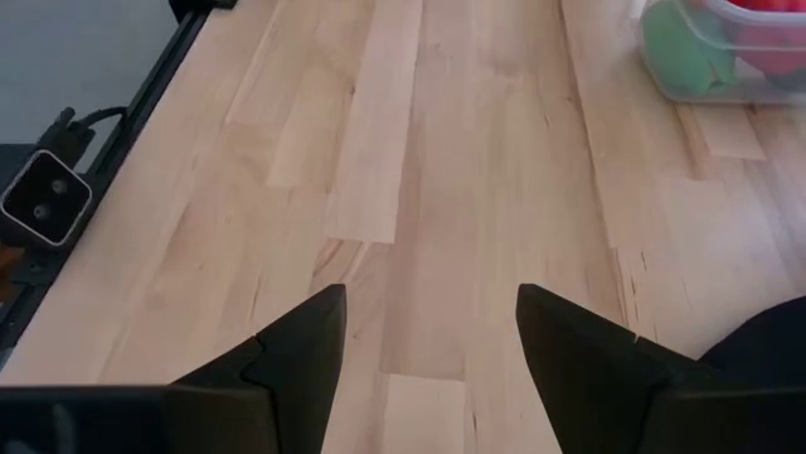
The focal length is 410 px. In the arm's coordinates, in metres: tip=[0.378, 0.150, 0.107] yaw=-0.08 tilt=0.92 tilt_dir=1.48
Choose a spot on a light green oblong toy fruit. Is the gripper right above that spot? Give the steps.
Light green oblong toy fruit: at (693, 67)
Spot straight below the gripper: (413, 391)
Offset right in the image ≈ 0.213 m
Offset up in the image ≈ 0.228 m
Image right, in the arm's axes = (cos(yaw), sin(yaw)) = (cos(-0.08), sin(-0.08)) = (0.997, -0.080)
Image up, in the arm's axes = (-sin(yaw), cos(yaw)) = (0.080, 0.997)
Move = offset right × image right + offset up × image up = 0.213 × (0.997, -0.080) + 0.228 × (0.080, 0.997) = (0.231, 0.210) m
Target = tip + move = (0.378, 0.150) + (0.231, 0.210) = (0.609, 0.360) m
Distance to move = √(0.231² + 0.210²) = 0.312 m
Lined up (within 0.02 m)? 0.312 ≥ 0.02, so no
